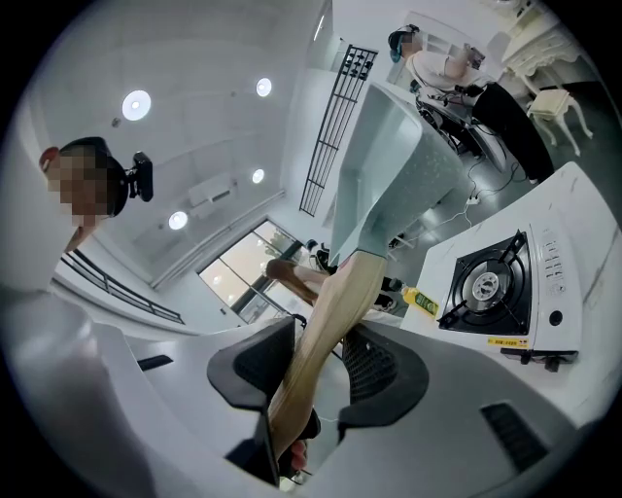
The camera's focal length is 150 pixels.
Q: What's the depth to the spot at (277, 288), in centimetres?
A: Close to 447.3 cm.
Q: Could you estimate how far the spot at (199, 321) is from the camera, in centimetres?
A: Maybe 305.9 cm.
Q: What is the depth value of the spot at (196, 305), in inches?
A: Somewhere near 127.8 in.
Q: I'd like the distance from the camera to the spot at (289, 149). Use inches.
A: Looks like 184.3 in.
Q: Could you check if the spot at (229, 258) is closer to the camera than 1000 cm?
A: yep
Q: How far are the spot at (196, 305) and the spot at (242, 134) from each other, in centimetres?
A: Just about 503.8 cm.
